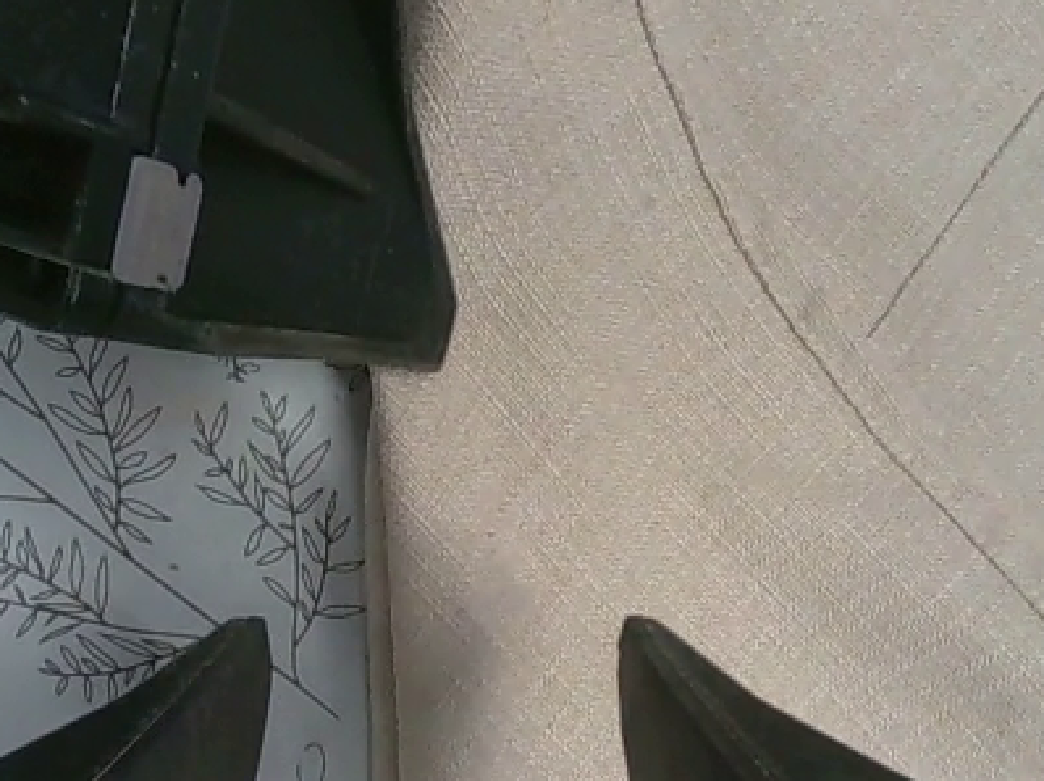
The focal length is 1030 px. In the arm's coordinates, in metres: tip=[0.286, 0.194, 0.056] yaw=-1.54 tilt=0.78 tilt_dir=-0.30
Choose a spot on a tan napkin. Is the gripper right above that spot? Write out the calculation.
Tan napkin: at (864, 190)
Spot straight below the gripper: (381, 590)
Error right in the image: about 0.101 m
Error up in the image: about 0.075 m
Image right, in the arm's axes = (cos(yaw), sin(yaw)) = (cos(-1.54), sin(-1.54)) = (0.031, -1.000)
Image up, in the arm's axes = (-sin(yaw), cos(yaw)) = (1.000, 0.031)
Move = error right * image right + error up * image up = 0.101 * (0.031, -1.000) + 0.075 * (1.000, 0.031) = (0.078, -0.099) m
New position = tip + move = (0.286, 0.194) + (0.078, -0.099) = (0.364, 0.095) m
Length of the move = sqrt(0.078^2 + (-0.099)^2) = 0.126 m
Lined up (within 0.02 m)? 0.126 >= 0.02, so no
